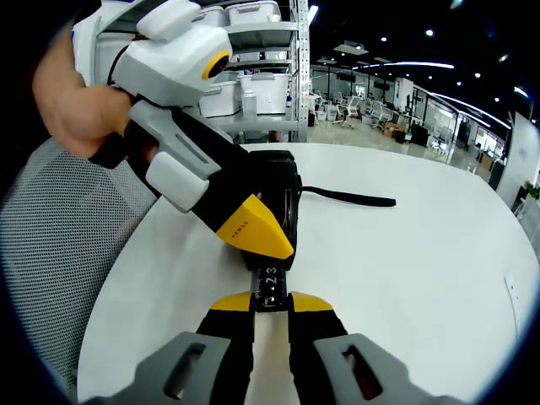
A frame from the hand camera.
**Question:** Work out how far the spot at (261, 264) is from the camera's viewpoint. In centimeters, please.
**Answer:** 13.5 centimeters.

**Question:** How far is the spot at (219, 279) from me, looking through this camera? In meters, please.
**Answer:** 0.140 meters.

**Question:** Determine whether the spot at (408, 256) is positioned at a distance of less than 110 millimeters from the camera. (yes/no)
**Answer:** No.

